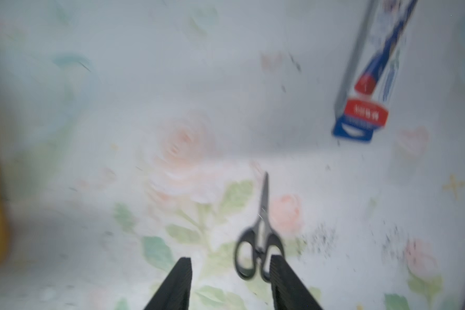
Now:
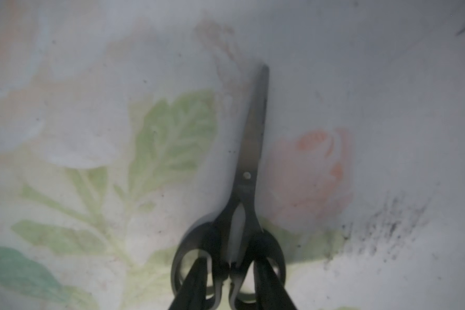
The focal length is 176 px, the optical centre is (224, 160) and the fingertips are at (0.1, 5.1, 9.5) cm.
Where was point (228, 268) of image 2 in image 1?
[259, 252]
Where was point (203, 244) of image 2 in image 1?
[245, 237]
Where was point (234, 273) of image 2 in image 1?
[261, 255]
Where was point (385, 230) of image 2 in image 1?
[321, 239]
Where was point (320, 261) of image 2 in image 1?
[295, 255]
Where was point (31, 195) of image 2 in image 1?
[179, 213]
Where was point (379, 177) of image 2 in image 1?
[313, 214]
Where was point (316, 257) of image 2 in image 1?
[293, 252]
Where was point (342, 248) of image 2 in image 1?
[304, 248]
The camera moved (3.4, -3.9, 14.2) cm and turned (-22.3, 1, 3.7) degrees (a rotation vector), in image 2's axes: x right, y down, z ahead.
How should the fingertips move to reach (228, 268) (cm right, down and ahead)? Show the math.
Same point in image 1: (259, 252)
Lens distortion: small
Corrected for the turn = (259, 252) rotated by (22.3, -1, -3.7) degrees = (255, 174)
Shift in y = 174 - 268 = -94 px
Pixels from centre = 174 - 160 = 14 px
Depth = (focal length * move down - pixels from centre * move ahead) / shift = (176 * (-3.9) - 14 * 14.2) / (-94) = (-686.4 - 198.8) / (-94) = -885.2 / (-94) = 9.4 cm
Right of the camera ~ 0.2 cm
Down from the camera ~ 5.4 cm
From the fingertips = (right, down, depth) - fingertips = (0.2, 5.4, 9.4) - (0.1, 5.1, 9.5) = (0.1, 0.3, -0.1) cm
If I closed now, would that point be between the fingertips? yes
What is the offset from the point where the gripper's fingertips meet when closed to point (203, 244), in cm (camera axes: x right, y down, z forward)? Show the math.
Same point in image 1: (245, 237)
Lens distortion: small, but non-square pixels can throw off triangulation
Depth ~ 8.2 cm
Right of the camera ~ -1.0 cm
Down from the camera ~ 3.6 cm
From the fingertips = (right, down, depth) - fingertips = (-1.0, 3.6, 8.2) - (0.1, 5.1, 9.5) = (-1.1, -1.5, -1.3) cm
If I closed now, would that point be between the fingertips? no
